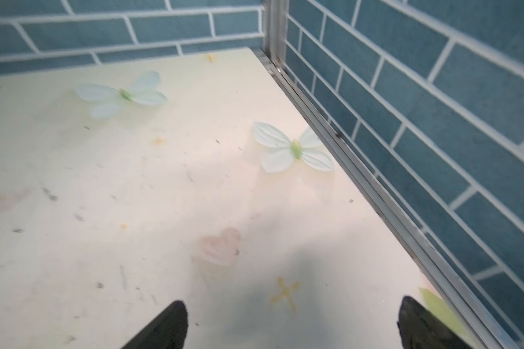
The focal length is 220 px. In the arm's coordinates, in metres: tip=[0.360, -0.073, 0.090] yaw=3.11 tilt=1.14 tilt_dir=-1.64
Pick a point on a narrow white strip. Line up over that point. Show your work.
Narrow white strip: at (449, 45)
Where the gripper would land: (278, 335)
Error right in the image ~ 0.140 m
Error up in the image ~ 0.187 m
Image right, in the arm's axes = (cos(yaw), sin(yaw)) = (cos(3.11), sin(3.11)) = (-1.000, 0.032)
Image up, in the arm's axes = (-sin(yaw), cos(yaw)) = (-0.032, -1.000)
Move = error right * image right + error up * image up = 0.140 * (-1.000, 0.032) + 0.187 * (-0.032, -1.000) = (-0.146, -0.183) m
Goal = tip + move = (0.360, -0.073) + (-0.146, -0.183) = (0.214, -0.256) m
Length of the move = sqrt((-0.146)**2 + (-0.183)**2) = 0.234 m
Lined up to begin with (within 0.02 m)? 0.234 >= 0.02, so no
